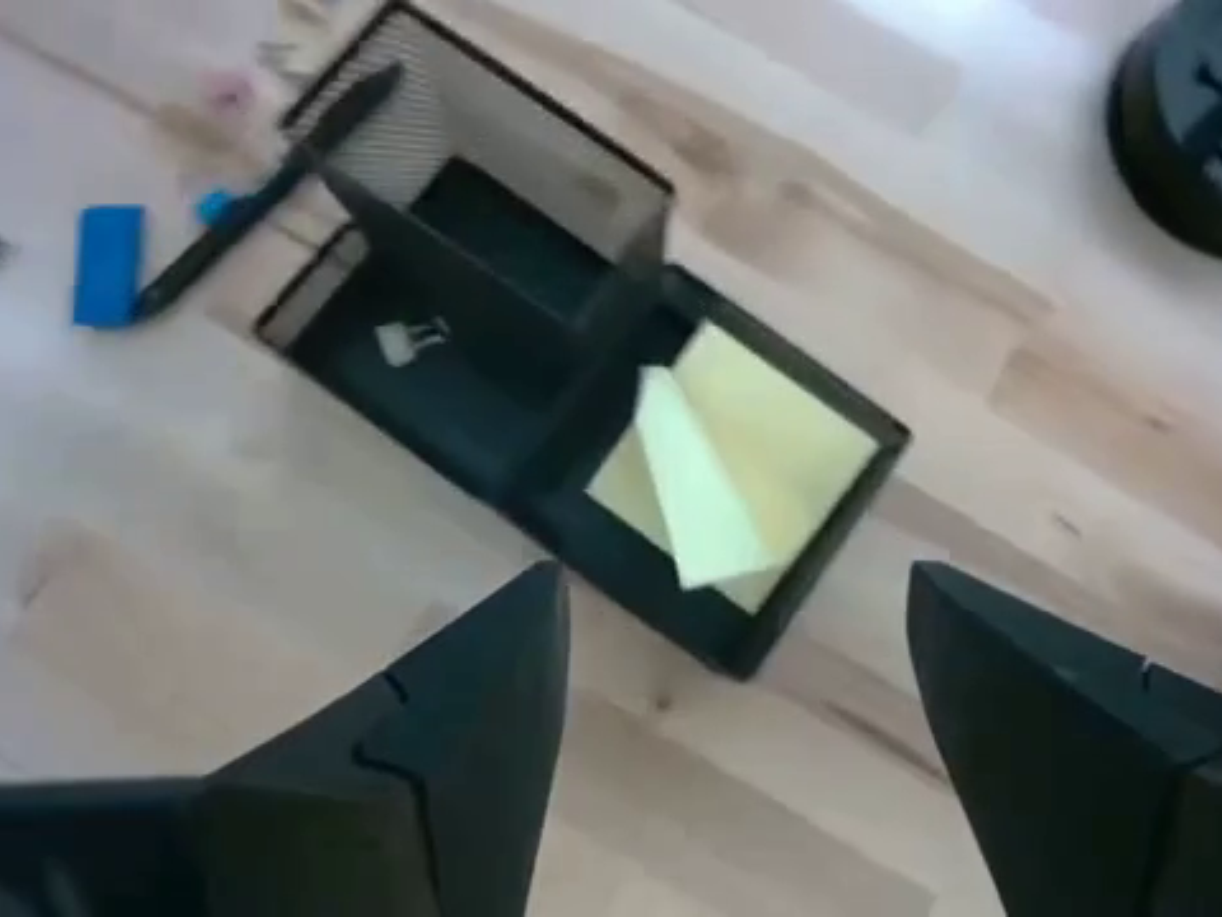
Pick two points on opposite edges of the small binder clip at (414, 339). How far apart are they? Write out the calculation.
Real size: about 2.6 cm
Endpoints: (380, 348), (446, 332)
Size in pixels = sqrt((446 - 380)^2 + (348 - 332)^2) = 68 px
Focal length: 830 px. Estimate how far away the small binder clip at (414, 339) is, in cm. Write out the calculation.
Distance from the camera = focal length * real size / size in pixels = 830 * 2.6 / 68 = 31.7 cm
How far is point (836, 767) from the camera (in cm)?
31.2
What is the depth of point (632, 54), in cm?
35.2
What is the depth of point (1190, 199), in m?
0.342
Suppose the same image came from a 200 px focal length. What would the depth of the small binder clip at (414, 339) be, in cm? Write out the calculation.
Distance from the camera = focal length * real size / size in pixels = 200 * 2.6 / 68 = 7.6 cm
